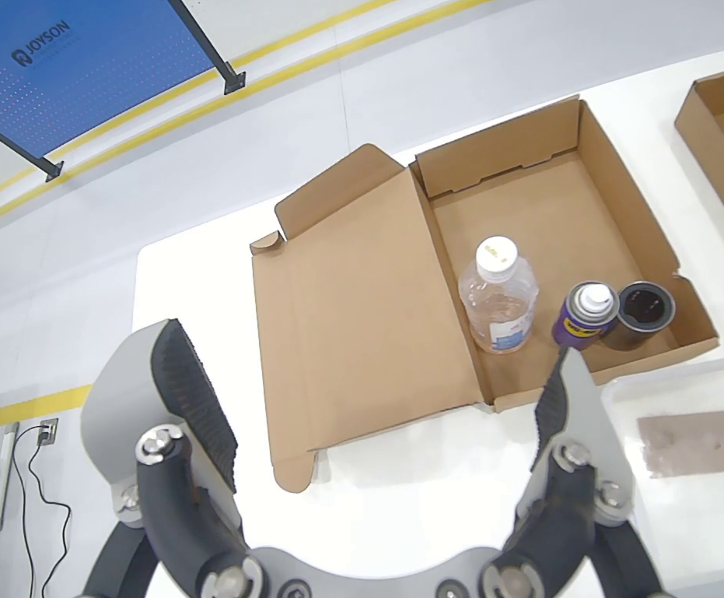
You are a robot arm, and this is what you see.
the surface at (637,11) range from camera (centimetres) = 154
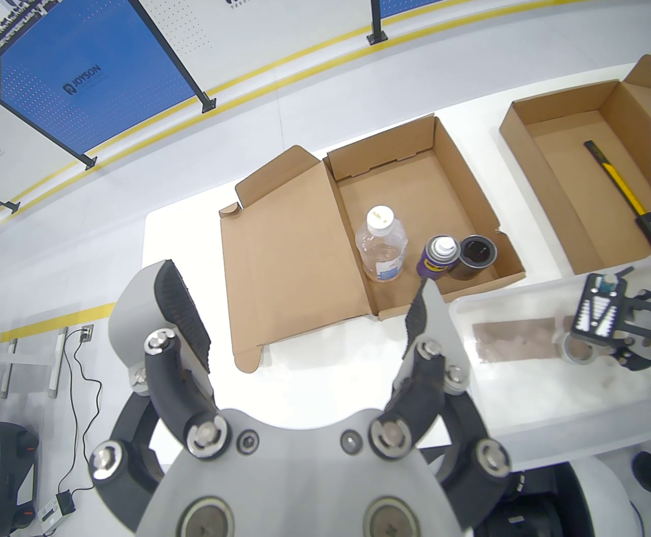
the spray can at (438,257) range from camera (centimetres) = 32
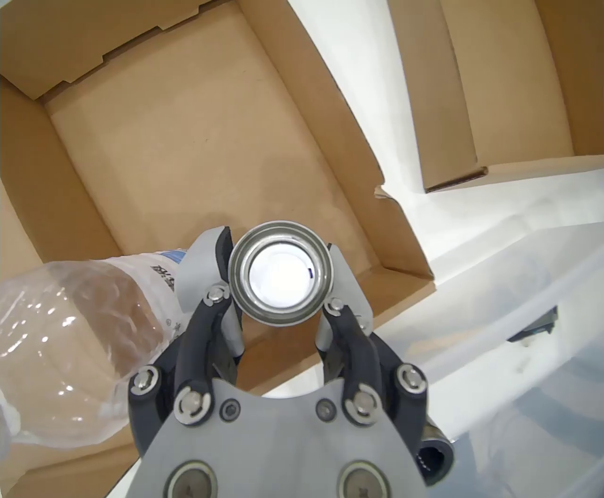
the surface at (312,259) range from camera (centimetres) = 11
